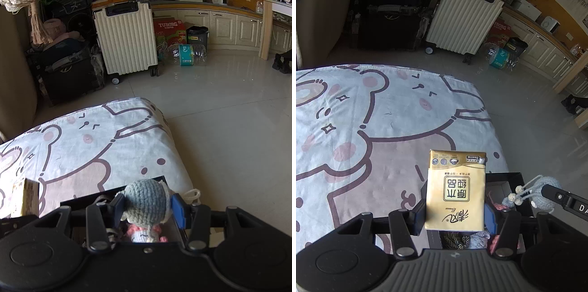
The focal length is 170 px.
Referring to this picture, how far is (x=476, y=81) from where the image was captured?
3.139 ft

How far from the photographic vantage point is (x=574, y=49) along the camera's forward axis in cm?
175.6

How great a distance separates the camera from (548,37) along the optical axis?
1.251 m

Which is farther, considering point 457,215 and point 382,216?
point 382,216

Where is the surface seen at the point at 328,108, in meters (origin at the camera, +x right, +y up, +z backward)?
(-0.279, 0.098, -0.335)

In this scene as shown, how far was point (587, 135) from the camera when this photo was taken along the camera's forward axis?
4.540ft

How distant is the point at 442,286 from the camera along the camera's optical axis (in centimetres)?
3.9

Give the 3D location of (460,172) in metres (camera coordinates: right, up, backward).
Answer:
(0.016, -0.024, -0.146)

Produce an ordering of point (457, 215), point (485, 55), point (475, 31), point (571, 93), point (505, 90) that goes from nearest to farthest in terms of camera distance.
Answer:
point (457, 215), point (475, 31), point (505, 90), point (485, 55), point (571, 93)

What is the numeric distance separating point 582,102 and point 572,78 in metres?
0.379

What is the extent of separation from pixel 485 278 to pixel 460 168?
0.109m

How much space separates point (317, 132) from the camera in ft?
0.970

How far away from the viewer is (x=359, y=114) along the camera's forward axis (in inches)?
13.96

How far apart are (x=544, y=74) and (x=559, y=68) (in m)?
0.260

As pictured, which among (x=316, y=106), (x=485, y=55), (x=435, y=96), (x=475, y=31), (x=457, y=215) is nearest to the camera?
(x=457, y=215)

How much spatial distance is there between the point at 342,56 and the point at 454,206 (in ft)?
3.270

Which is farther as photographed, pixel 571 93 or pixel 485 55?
pixel 571 93

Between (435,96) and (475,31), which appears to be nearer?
(435,96)

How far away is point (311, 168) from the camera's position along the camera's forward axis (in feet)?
0.827

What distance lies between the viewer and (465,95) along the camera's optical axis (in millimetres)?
524

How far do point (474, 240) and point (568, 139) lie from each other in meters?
1.284

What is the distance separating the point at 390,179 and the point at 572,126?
5.608 ft

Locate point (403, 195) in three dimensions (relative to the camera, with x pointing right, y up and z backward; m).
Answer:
(-0.071, -0.088, -0.292)
